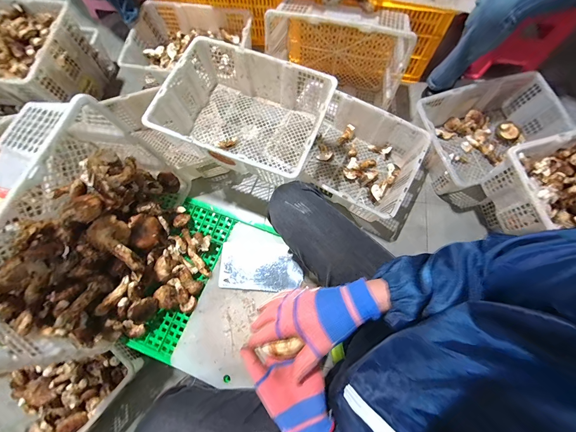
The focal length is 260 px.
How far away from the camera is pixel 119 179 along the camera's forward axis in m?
0.59

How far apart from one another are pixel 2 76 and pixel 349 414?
4.272ft

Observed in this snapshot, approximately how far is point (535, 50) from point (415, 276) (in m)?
1.25

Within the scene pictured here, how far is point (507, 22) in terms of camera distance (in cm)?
72.5

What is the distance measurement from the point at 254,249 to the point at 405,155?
2.383 ft

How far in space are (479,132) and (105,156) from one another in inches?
50.39

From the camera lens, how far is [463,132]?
1.05 meters

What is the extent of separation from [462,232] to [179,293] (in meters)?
0.92

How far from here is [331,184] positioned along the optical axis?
1.00m

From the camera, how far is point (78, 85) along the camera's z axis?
0.98 m

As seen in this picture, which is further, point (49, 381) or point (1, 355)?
point (49, 381)

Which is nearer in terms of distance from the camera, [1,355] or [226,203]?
[1,355]

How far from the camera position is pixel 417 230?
94.4 centimetres

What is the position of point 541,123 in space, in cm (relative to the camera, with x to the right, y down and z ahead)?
(97.4, -35.4, 100.6)

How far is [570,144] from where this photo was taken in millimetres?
739

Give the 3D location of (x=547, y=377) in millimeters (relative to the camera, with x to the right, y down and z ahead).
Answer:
(170, 106, 171)

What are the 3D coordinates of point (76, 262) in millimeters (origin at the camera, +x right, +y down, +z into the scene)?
(-465, 103, 576)

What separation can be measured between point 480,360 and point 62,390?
1.01m

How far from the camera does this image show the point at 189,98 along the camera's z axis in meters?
0.87

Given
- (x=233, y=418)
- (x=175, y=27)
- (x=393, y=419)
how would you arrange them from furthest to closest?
(x=175, y=27), (x=233, y=418), (x=393, y=419)

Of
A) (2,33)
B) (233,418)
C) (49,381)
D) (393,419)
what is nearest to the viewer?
(393,419)

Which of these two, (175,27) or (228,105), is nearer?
(228,105)

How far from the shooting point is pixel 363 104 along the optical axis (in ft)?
3.05
